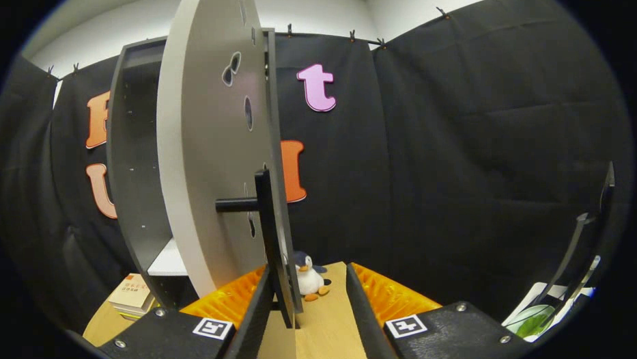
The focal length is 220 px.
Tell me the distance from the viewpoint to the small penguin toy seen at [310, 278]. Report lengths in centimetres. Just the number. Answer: 72.5
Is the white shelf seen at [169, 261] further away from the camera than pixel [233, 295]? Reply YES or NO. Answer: YES.
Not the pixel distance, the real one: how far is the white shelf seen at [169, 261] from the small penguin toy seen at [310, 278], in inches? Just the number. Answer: 18.9
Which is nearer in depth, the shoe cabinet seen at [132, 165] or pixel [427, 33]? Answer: shoe cabinet seen at [132, 165]
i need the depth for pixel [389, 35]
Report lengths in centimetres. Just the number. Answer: 112.9
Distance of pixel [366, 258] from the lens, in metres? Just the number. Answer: 1.191
